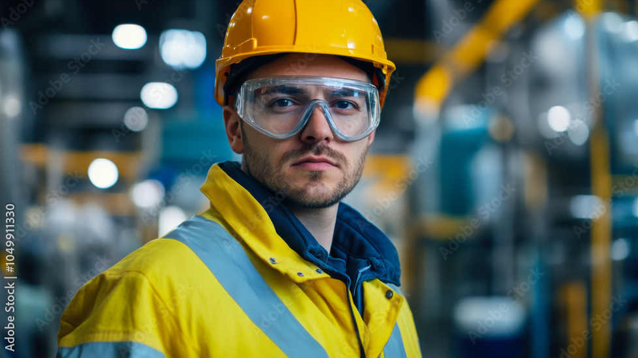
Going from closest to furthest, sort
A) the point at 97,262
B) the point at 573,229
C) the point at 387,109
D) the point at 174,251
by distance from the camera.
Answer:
the point at 174,251 → the point at 573,229 → the point at 97,262 → the point at 387,109

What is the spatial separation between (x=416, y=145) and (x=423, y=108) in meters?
0.64

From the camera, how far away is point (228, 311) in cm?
113

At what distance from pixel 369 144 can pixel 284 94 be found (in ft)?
1.45

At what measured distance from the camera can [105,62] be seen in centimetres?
813

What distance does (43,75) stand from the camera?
24.5ft

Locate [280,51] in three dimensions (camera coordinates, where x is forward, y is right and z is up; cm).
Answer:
(143, -11, 36)

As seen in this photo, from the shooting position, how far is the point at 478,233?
16.6ft

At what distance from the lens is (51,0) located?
17.9ft

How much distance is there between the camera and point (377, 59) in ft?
5.19

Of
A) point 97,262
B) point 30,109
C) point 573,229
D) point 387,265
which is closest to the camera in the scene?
point 387,265

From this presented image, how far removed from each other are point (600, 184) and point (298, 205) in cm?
329

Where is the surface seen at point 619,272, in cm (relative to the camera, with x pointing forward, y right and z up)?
(383, 231, -72)

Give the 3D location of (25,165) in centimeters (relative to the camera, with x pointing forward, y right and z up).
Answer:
(480, -281, 12)

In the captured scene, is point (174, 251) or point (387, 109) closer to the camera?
point (174, 251)

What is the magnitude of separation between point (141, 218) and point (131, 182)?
3898mm

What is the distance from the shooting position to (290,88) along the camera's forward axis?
143 centimetres

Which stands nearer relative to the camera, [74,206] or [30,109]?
[30,109]

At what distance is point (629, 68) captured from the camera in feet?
12.7

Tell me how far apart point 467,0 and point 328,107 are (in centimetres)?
450

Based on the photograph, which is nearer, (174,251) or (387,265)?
(174,251)

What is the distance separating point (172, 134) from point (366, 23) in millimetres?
3367

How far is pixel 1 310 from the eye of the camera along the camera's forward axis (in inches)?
112
